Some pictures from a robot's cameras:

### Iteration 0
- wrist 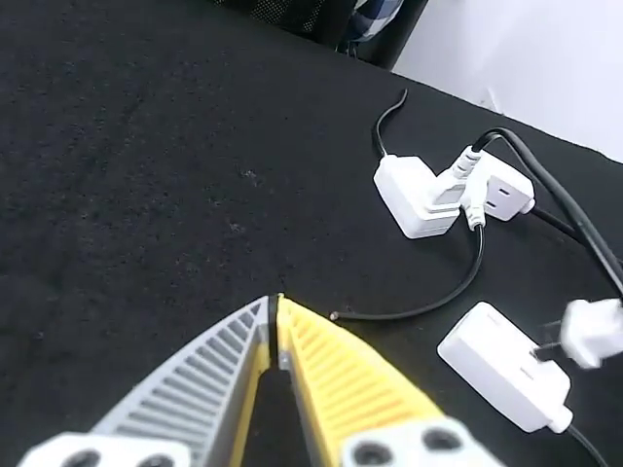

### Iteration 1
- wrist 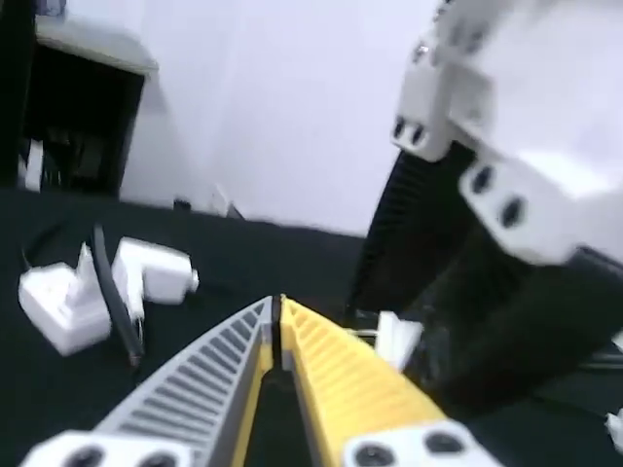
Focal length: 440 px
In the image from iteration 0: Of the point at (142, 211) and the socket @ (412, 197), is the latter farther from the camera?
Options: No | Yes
Yes
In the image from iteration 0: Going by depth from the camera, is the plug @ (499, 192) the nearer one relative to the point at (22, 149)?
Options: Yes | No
No
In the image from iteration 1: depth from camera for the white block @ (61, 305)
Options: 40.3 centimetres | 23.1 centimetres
23.1 centimetres
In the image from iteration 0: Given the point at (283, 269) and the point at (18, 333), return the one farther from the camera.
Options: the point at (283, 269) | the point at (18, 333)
the point at (283, 269)
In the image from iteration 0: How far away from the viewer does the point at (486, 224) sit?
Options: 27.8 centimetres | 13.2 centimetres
27.8 centimetres
